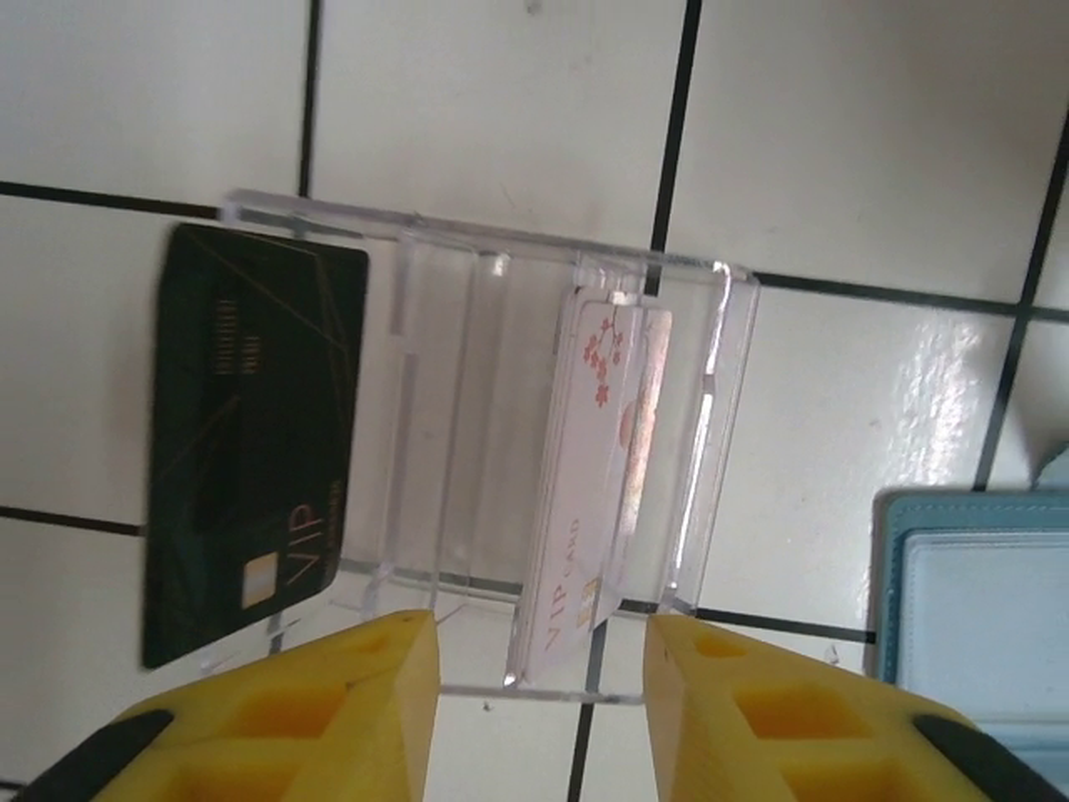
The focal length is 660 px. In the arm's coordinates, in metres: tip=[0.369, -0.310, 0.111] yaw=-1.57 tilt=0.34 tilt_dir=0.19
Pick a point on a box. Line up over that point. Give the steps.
Box: pixel (466, 418)
Going straight down, the gripper lands at: (554, 537)
Gap right in the picture ≈ -0.027 m
Gap up in the picture ≈ 0.017 m
Picture right, in the arm's axes = (cos(yaw), sin(yaw)) = (cos(-1.57), sin(-1.57)) = (0.001, -1.000)
Picture up, in the arm's axes = (-sin(yaw), cos(yaw)) = (1.000, 0.001)
Move = gap right × picture right + gap up × picture up = -0.027 × (0.001, -1.000) + 0.017 × (1.000, 0.001) = (0.017, 0.027) m
Target = tip + move = (0.369, -0.310) + (0.017, 0.027) = (0.386, -0.283) m
Length of the move = √(0.017² + 0.027²) = 0.032 m
Lined up already (within 0.02 m)? 0.032 ≥ 0.02, so no
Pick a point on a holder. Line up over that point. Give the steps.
Holder: pixel (977, 602)
Going straight down, the gripper lands at: (554, 537)
Gap right in the picture ≈ 0.119 m
Gap up in the picture ≈ -0.034 m
Picture right, in the arm's axes = (cos(yaw), sin(yaw)) = (cos(-1.57), sin(-1.57)) = (0.001, -1.000)
Picture up, in the arm's axes = (-sin(yaw), cos(yaw)) = (1.000, 0.001)
Move = gap right × picture right + gap up × picture up = 0.119 × (0.001, -1.000) + (-0.034) × (1.000, 0.001) = (-0.034, -0.119) m
Target = tip + move = (0.369, -0.310) + (-0.034, -0.119) = (0.335, -0.429) m
Length of the move = √((-0.034)² + (-0.119)²) = 0.124 m
Lined up already (within 0.02 m)? 0.124 ≥ 0.02, so no
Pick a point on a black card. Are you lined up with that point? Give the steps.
Black card: pixel (251, 443)
Going straight down, the gripper lands at: (554, 537)
Gap right in the picture ≈ -0.062 m
Gap up in the picture ≈ 0.021 m
Picture right, in the arm's axes = (cos(yaw), sin(yaw)) = (cos(-1.57), sin(-1.57)) = (0.001, -1.000)
Picture up, in the arm's axes = (-sin(yaw), cos(yaw)) = (1.000, 0.001)
Move = gap right × picture right + gap up × picture up = -0.062 × (0.001, -1.000) + 0.021 × (1.000, 0.001) = (0.021, 0.062) m
Target = tip + move = (0.369, -0.310) + (0.021, 0.062) = (0.390, -0.248) m
Length of the move = √(0.021² + 0.062²) = 0.065 m
Lined up (within 0.02 m)? 0.065 ≥ 0.02, so no
